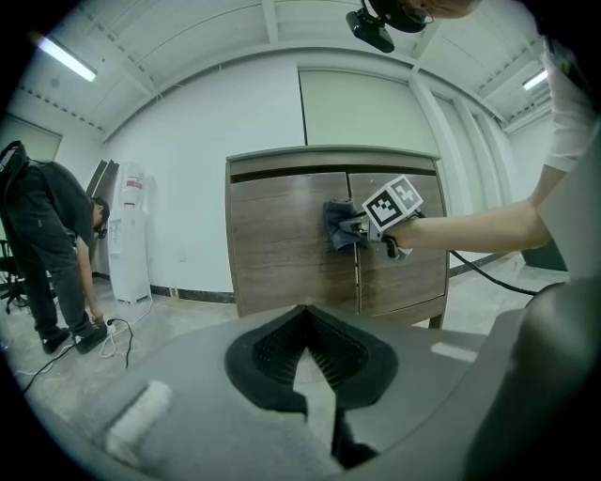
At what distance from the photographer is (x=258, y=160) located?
397 mm

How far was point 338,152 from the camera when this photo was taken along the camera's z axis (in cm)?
39.2

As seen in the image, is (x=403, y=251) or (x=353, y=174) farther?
(x=353, y=174)

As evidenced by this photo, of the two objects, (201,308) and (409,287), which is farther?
(201,308)

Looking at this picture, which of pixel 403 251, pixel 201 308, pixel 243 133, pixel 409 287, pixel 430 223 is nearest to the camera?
pixel 430 223

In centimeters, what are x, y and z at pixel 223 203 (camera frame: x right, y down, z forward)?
(-57.0, -25.5, 93.8)

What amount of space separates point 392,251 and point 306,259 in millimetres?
222

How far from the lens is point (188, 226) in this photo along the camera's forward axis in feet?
3.093

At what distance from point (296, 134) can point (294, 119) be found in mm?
160

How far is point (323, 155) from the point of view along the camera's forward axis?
394 mm

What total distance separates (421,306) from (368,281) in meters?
0.243

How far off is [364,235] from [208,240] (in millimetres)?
1048

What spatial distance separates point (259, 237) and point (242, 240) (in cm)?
5.3

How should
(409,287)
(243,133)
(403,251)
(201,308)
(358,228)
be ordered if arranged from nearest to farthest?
(403,251) → (358,228) → (409,287) → (201,308) → (243,133)

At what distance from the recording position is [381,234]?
25.6 centimetres

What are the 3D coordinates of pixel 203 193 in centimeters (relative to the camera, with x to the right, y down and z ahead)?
(-75.9, -35.2, 94.0)

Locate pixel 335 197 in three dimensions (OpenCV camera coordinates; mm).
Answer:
(100, -118, 394)

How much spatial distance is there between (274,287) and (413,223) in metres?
0.377

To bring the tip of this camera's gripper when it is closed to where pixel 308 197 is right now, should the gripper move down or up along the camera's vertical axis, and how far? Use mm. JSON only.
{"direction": "up", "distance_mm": 170}

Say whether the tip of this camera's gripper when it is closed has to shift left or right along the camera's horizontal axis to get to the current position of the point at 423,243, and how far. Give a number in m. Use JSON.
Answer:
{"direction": "right", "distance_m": 0.225}

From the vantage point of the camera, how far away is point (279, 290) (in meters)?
0.395

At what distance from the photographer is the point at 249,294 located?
396 mm

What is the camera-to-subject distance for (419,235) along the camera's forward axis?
0.713 feet

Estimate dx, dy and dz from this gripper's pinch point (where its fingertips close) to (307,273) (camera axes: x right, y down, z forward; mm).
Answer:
(10, 48, 284)

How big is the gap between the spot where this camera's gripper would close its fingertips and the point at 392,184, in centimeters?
23.0

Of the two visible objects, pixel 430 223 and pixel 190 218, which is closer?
pixel 430 223

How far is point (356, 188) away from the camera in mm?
391
